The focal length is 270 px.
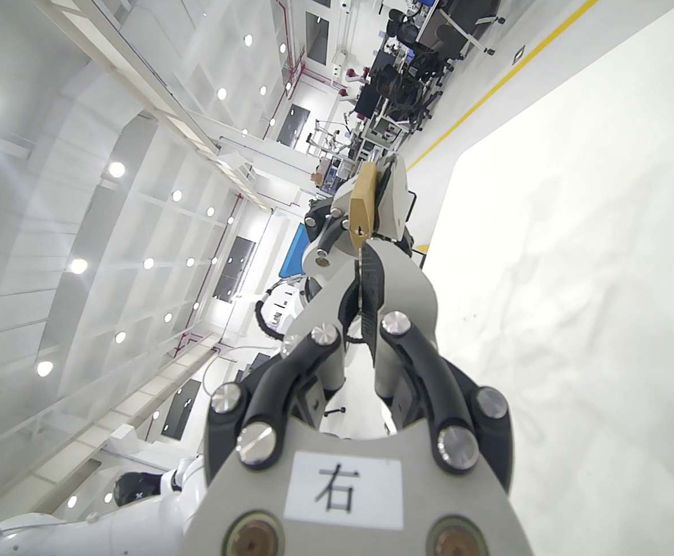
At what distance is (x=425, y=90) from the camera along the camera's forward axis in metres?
3.709

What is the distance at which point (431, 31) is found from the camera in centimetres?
253.1

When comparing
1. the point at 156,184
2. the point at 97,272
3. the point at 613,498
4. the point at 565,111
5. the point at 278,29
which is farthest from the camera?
the point at 278,29

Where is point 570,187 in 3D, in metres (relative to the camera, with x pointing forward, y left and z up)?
(0.276, -0.257, 0.099)

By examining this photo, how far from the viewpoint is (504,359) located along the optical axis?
308 millimetres

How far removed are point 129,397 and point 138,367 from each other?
47.1 cm

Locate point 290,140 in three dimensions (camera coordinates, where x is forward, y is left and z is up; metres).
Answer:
(5.436, 0.944, 2.838)

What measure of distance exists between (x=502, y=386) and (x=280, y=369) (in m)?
0.312

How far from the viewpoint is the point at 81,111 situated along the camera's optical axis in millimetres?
2283

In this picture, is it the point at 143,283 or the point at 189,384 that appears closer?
the point at 143,283

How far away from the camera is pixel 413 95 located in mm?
3666

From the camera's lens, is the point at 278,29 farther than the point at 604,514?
Yes

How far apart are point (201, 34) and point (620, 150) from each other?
14.445 feet

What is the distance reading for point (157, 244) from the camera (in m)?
4.094

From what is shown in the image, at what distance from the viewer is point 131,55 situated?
2.122 meters

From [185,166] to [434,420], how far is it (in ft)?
16.278

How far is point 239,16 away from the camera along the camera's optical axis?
3.549 m

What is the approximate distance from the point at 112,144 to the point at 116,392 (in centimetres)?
353.8

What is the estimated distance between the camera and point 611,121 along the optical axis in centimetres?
24.2

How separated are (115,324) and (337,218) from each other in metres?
4.729

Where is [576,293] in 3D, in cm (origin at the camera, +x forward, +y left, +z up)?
(24.2, -22.5, -1.5)

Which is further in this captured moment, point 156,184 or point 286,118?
point 286,118

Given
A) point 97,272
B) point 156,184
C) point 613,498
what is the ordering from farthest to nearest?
1. point 156,184
2. point 97,272
3. point 613,498
